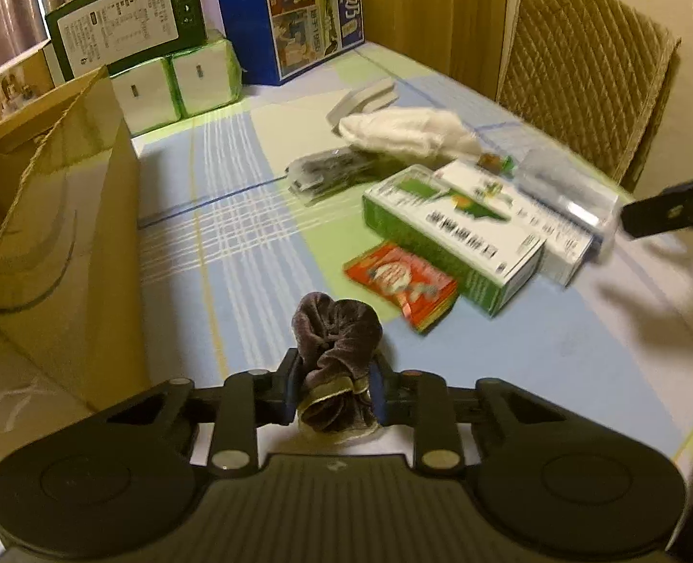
What's the depth to the spot at x=561, y=46 (centimetres)? 58 cm from the camera.
What's the depth to the spot at x=409, y=49 (centimetres)? 71 cm from the camera.
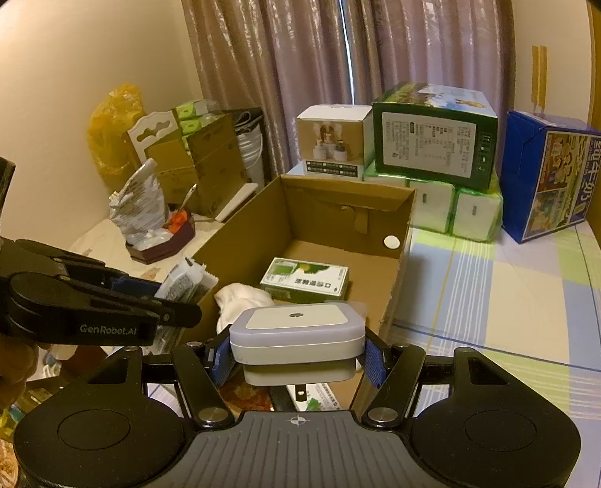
What's the depth to the spot at x=299, y=297 (centimetres)? 39 cm from the camera.
What's the depth to the spot at x=292, y=254 (centimetres)? 49 cm from the camera.
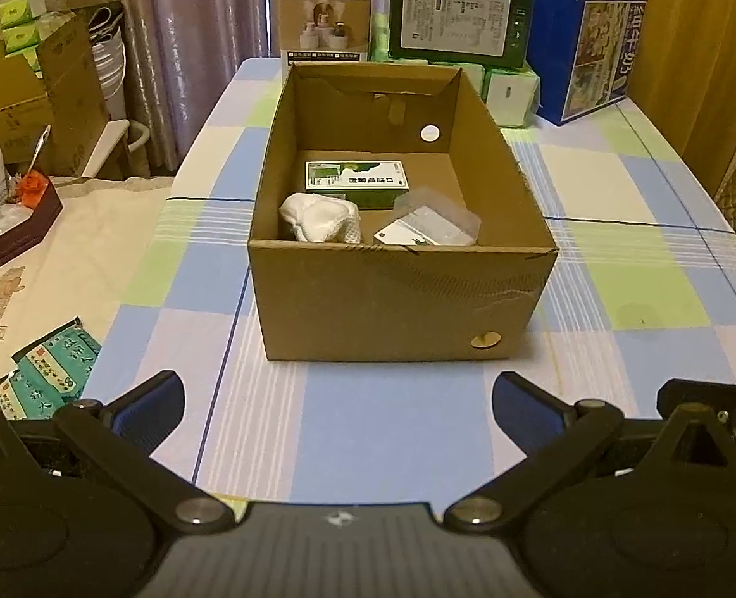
What's the depth to the spot at x=57, y=219 (centimetres)? 91 cm from the camera.
What's the depth to the spot at x=621, y=212 (centimetres)? 56 cm from the camera.
